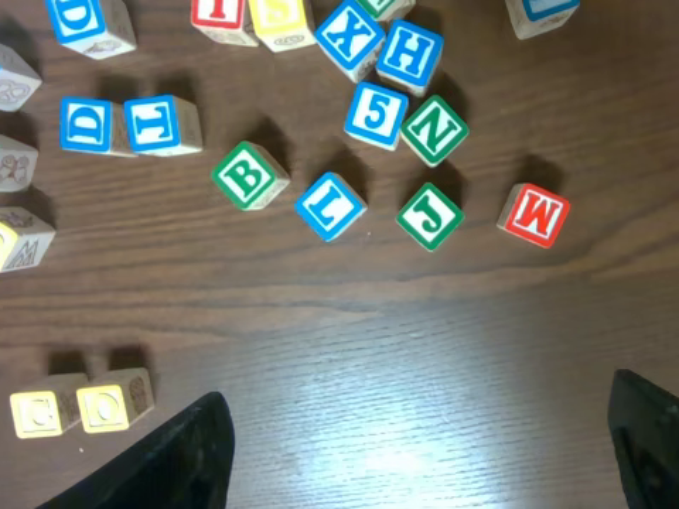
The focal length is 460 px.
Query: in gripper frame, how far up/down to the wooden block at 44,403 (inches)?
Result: 5.4 down
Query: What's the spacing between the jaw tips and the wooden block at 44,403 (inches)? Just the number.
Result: 12.2
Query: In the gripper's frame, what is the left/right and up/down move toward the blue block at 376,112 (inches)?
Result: 0.7 to the left / 1.4 up
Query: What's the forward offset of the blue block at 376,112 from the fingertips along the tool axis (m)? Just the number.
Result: 0.200
